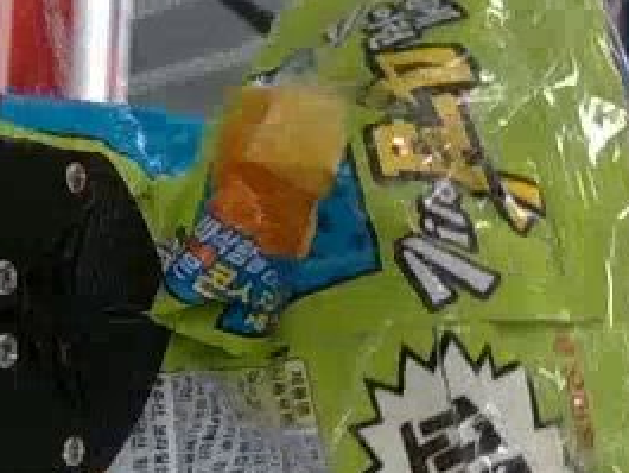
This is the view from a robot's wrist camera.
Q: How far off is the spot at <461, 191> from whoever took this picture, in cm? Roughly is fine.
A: 16 cm, roughly.
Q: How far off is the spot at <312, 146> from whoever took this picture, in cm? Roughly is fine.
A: 17 cm, roughly.
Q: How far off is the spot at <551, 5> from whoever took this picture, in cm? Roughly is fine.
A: 16 cm, roughly.
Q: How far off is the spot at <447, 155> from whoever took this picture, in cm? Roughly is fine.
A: 16 cm, roughly.
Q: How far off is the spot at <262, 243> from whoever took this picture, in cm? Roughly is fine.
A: 17 cm, roughly.
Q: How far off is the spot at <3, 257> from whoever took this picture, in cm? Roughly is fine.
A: 14 cm, roughly.
